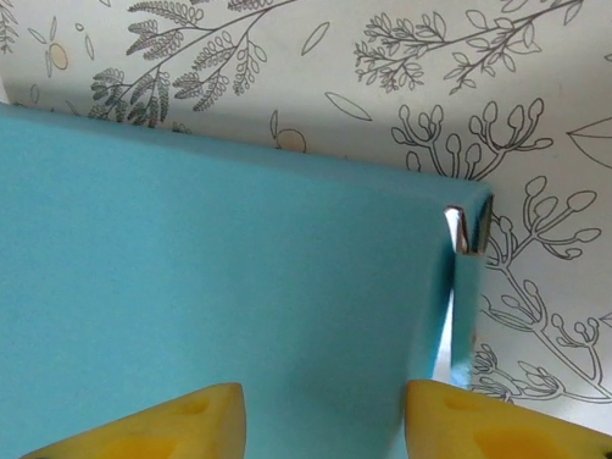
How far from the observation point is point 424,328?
0.09 metres

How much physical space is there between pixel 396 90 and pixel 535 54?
0.103 feet

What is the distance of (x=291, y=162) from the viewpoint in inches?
4.47

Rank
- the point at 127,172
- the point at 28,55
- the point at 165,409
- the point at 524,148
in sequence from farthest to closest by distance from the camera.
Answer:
the point at 28,55 > the point at 127,172 > the point at 524,148 > the point at 165,409

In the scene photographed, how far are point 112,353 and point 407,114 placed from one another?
96mm

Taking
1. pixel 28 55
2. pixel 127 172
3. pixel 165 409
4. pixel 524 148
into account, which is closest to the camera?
pixel 165 409

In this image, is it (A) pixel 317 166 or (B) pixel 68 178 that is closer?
(A) pixel 317 166

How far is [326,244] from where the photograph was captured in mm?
99

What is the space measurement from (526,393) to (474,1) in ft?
0.34

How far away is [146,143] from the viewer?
0.12 metres

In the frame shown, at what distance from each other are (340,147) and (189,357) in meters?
0.07

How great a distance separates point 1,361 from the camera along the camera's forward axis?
0.481ft

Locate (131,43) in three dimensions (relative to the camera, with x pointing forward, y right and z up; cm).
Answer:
(15.1, -5.5, 5.9)

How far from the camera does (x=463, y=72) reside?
0.341ft

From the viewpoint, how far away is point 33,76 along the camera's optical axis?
7.24 inches

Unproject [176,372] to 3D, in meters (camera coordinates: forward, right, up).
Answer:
(0.113, -0.031, -0.034)

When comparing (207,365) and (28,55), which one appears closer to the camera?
(207,365)

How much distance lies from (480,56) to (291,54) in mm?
48

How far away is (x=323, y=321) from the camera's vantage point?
98 millimetres

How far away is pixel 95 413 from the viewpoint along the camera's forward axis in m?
0.13

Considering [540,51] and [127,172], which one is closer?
[540,51]

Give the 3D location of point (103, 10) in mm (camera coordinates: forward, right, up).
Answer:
(151, -65, 70)

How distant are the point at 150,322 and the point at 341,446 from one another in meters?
0.05
